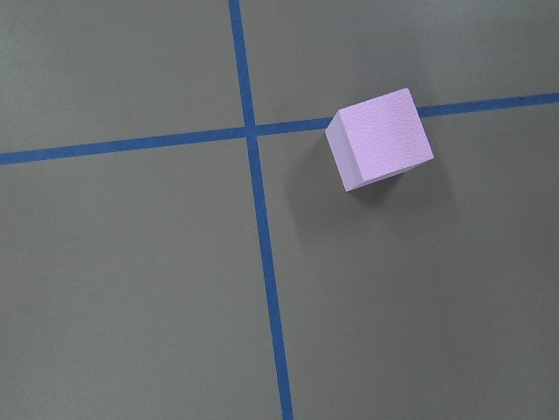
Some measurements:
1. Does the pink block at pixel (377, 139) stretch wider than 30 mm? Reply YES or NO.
YES
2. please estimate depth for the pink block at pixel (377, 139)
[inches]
About 12.3 in from the camera.
